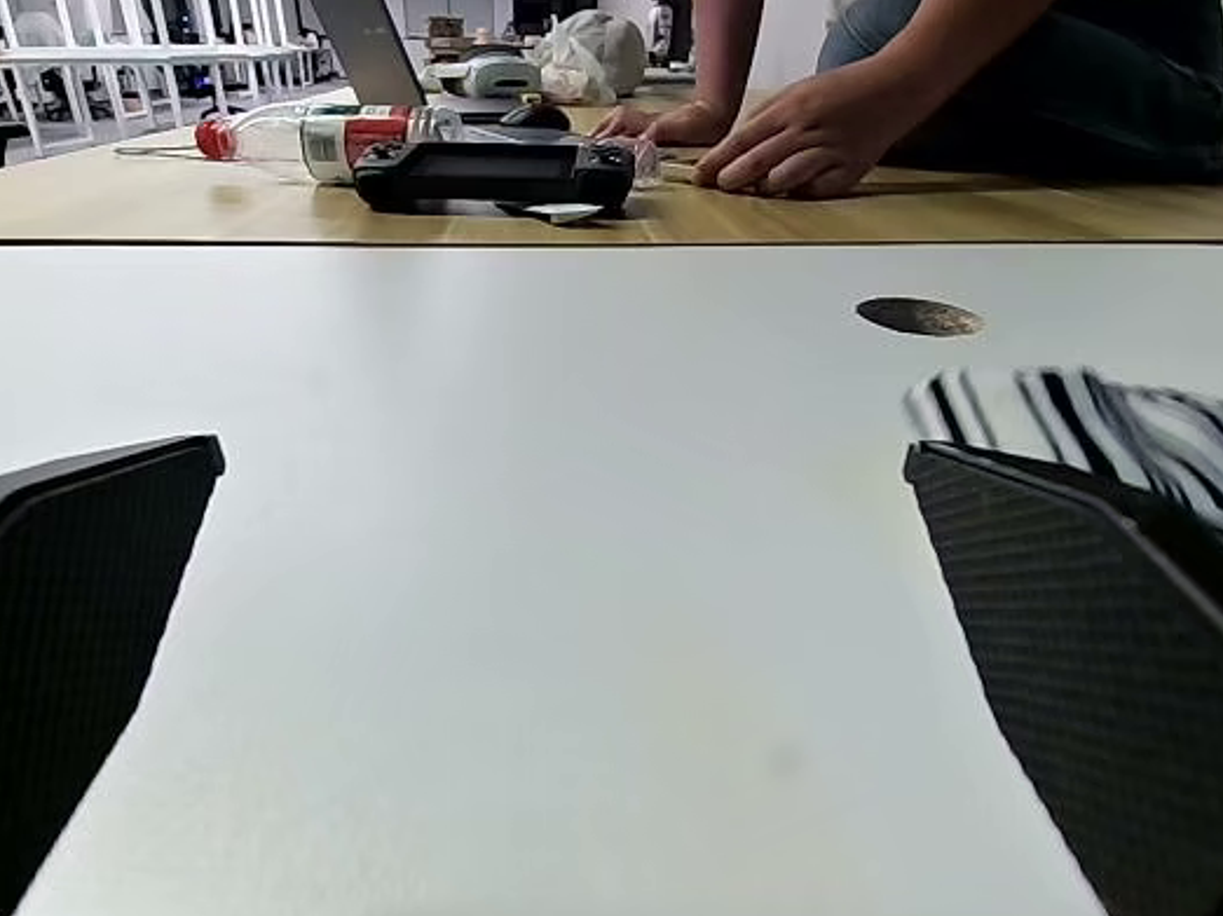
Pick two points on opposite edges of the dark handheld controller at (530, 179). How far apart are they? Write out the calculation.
Real size: about 19.5 cm
Endpoints: (354, 179), (633, 179)
Size in pixels = 633 - 354 = 279 px
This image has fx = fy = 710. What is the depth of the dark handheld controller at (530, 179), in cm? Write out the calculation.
Distance from the camera = focal length * real size / size in pixels = 710 * 19.5 / 279 = 49.6 cm
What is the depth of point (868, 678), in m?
0.140
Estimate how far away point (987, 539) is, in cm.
7.9
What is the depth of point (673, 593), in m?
0.162
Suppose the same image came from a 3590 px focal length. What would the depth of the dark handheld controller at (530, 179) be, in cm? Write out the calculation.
Distance from the camera = focal length * real size / size in pixels = 3590 * 19.5 / 279 = 250.9 cm
